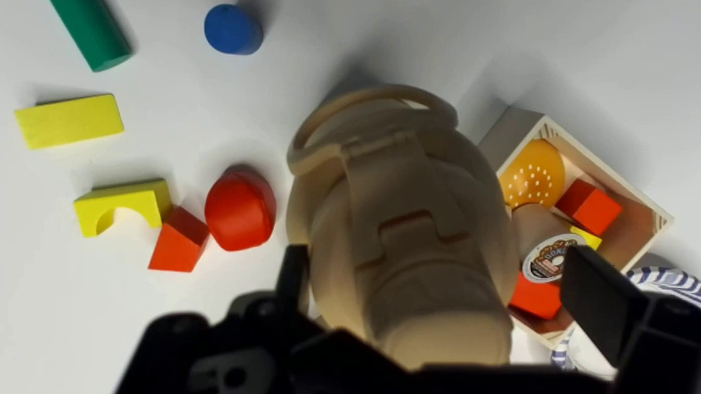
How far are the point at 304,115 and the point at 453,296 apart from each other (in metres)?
0.282

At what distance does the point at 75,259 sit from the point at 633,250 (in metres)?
0.462

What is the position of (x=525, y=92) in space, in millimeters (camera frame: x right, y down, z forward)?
(141, -84, 384)

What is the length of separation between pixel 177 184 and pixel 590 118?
1.143ft

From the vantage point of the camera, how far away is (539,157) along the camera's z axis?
0.371 m

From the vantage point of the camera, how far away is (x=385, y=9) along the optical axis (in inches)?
14.37

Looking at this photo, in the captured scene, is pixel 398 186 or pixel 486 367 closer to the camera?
pixel 486 367

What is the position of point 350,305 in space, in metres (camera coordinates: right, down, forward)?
(0.000, 0.034, 0.147)

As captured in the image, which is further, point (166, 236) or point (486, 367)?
point (166, 236)

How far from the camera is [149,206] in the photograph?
14.70 inches

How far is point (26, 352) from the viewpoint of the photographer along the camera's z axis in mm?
433

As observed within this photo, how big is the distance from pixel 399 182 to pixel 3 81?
1.232ft

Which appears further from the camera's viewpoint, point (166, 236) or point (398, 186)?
point (166, 236)

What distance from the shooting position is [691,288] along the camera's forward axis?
0.400 meters

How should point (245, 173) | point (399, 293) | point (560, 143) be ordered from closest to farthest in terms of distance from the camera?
point (399, 293)
point (560, 143)
point (245, 173)

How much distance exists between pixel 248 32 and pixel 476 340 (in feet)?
0.842

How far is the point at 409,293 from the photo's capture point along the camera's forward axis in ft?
0.422

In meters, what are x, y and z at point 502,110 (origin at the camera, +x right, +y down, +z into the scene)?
(0.124, -0.071, 0.387)

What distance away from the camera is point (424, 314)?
12.4cm

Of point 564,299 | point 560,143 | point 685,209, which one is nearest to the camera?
point 564,299

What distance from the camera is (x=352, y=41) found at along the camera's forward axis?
14.58 inches

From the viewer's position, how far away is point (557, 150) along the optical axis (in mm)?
374

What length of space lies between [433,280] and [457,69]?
0.285 metres
